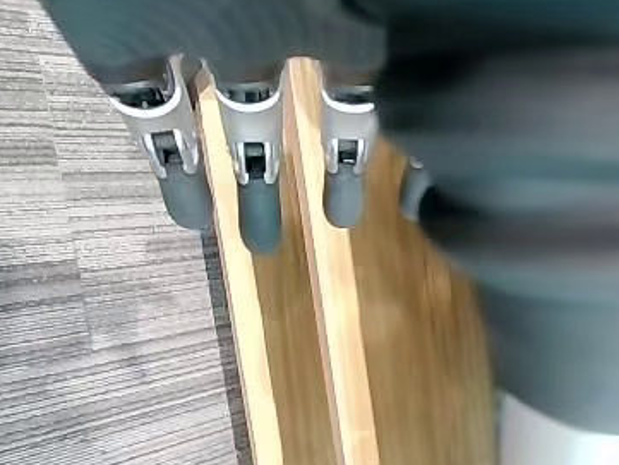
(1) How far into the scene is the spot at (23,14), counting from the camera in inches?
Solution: I'd estimate 20.9 inches.
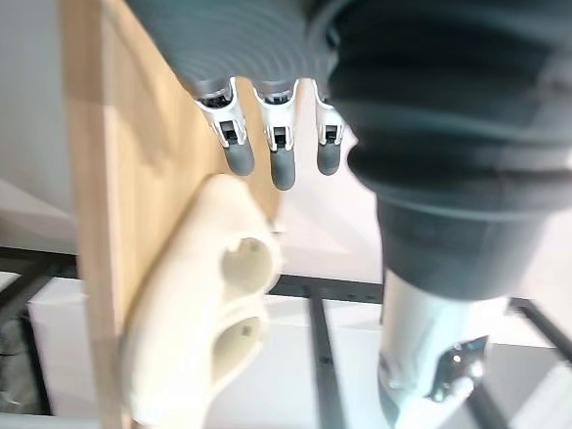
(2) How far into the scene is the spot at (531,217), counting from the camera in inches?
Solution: I'd estimate 2.0 inches.
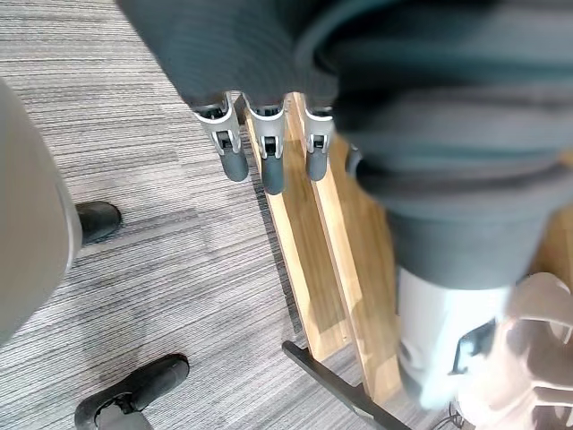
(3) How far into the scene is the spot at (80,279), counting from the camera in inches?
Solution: I'd estimate 17.7 inches.
